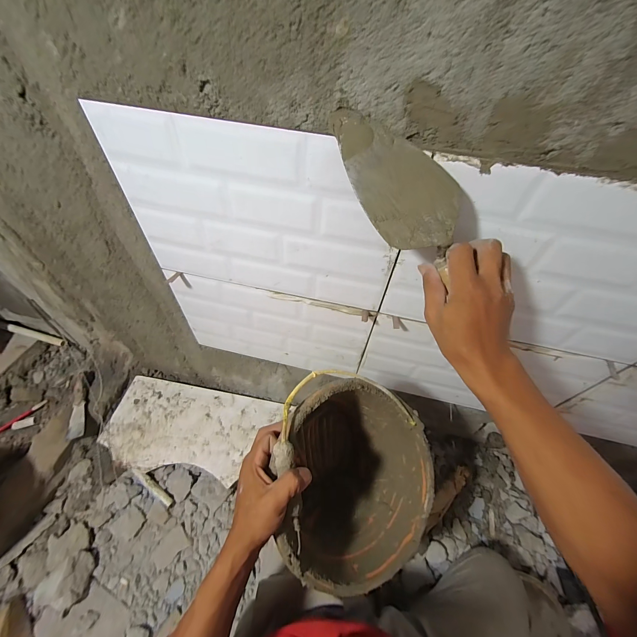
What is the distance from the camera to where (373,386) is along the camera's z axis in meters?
0.444

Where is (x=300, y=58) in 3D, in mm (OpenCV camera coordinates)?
(-17, -249, 266)

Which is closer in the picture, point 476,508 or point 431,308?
point 431,308

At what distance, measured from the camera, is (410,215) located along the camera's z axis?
28.4 cm

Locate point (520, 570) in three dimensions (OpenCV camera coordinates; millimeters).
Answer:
(501, 627, 689)

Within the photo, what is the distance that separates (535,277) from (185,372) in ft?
3.078

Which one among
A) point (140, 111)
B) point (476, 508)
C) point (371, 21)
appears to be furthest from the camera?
point (476, 508)

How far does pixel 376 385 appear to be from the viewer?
441 millimetres

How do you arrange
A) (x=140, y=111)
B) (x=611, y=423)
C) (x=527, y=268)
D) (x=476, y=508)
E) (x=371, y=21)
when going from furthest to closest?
(x=476, y=508), (x=611, y=423), (x=527, y=268), (x=140, y=111), (x=371, y=21)

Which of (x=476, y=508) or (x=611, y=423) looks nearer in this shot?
(x=611, y=423)

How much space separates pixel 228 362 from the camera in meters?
0.784

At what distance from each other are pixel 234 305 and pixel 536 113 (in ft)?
1.629

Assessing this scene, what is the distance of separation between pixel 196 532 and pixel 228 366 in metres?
0.423

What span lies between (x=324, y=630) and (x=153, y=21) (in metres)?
0.744

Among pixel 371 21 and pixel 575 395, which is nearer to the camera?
pixel 371 21

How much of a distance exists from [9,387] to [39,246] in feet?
1.804

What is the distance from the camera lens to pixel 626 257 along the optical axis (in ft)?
1.040

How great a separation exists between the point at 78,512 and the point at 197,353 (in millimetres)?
490

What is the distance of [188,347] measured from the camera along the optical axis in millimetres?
767

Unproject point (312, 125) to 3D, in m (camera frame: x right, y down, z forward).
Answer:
(-0.007, -0.213, 0.305)

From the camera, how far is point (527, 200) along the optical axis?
29.5cm

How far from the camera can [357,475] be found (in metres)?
0.583

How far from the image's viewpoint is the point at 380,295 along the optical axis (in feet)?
1.468
